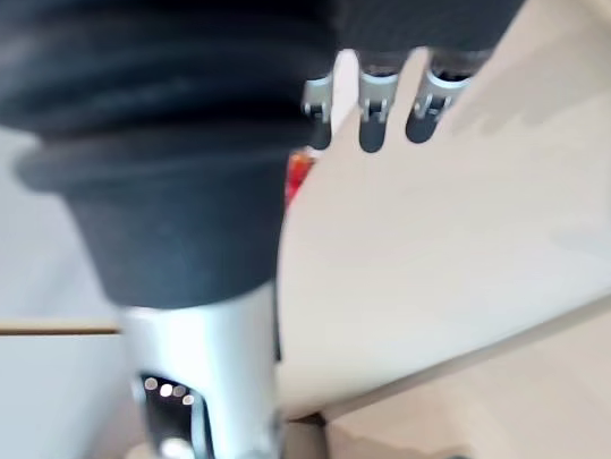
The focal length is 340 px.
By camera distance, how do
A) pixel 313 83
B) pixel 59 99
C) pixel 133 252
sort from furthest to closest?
pixel 313 83
pixel 133 252
pixel 59 99

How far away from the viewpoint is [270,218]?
89mm

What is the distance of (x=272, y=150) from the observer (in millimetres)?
64

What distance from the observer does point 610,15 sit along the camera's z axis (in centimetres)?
16.0

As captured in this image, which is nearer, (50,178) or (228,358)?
(50,178)

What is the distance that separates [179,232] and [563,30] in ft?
0.71

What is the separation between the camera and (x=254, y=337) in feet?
0.30

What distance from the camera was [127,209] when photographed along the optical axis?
0.07m

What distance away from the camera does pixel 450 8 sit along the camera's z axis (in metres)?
0.07

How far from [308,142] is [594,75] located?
190mm

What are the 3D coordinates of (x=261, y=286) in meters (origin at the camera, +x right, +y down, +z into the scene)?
(-0.012, 0.016, 0.097)

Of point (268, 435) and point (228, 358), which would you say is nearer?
point (228, 358)

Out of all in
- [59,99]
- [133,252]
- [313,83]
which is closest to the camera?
[59,99]

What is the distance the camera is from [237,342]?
0.295 feet

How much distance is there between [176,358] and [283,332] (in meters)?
0.44

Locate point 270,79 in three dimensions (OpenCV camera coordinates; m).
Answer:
(-0.006, -0.024, 0.055)

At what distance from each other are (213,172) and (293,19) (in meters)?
0.03

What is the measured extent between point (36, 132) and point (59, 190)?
0.01 meters

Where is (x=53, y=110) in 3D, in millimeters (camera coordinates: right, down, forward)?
(-42, -20, 57)

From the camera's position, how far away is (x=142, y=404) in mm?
104

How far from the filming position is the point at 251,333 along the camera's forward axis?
0.09 m

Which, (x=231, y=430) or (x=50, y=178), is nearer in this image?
(x=50, y=178)

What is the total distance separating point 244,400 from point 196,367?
22mm
